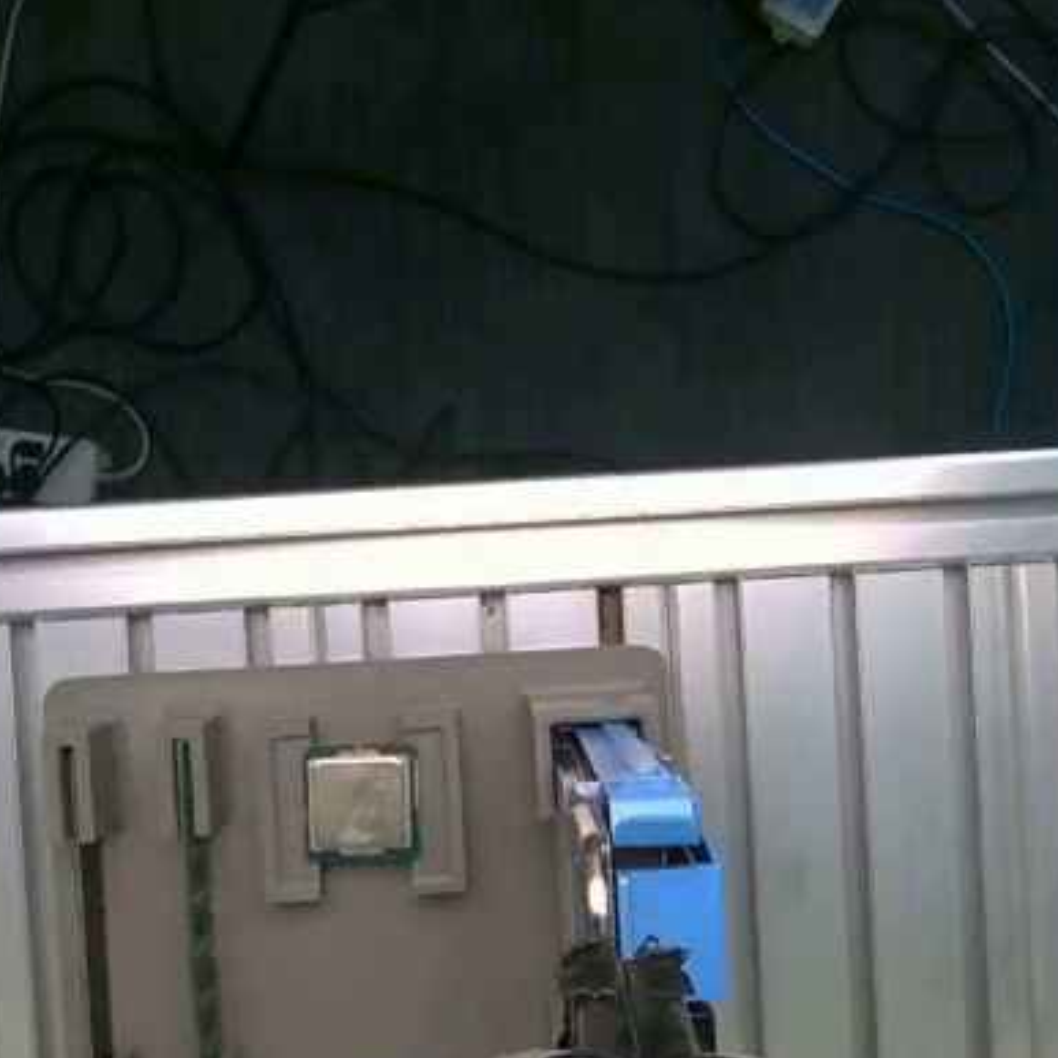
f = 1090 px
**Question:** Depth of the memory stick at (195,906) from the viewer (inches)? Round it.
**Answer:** 13

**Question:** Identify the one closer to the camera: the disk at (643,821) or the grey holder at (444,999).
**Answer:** disk

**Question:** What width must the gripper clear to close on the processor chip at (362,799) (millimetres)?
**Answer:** 33

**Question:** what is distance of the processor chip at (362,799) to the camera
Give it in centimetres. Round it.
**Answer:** 35

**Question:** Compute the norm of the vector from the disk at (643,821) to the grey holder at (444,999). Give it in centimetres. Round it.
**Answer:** 19

